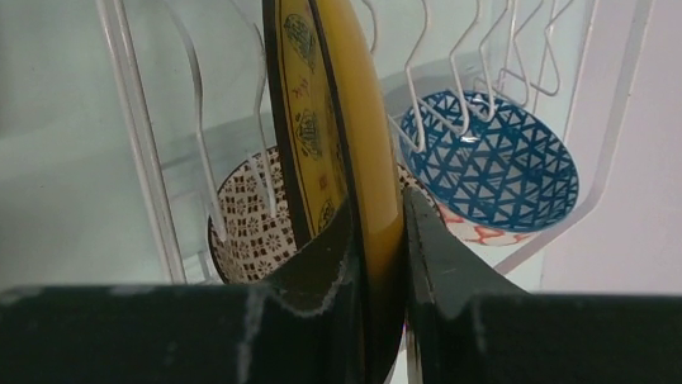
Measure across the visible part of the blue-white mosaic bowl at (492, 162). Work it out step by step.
Actual size ≈ 11.2 cm
Edges: (421, 113), (567, 214)
Size in the image = sqrt((567 - 421)^2 + (214 - 113)^2) = 178 px
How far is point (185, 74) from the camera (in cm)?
24.0
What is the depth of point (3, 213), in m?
0.21
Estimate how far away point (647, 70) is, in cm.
46.5
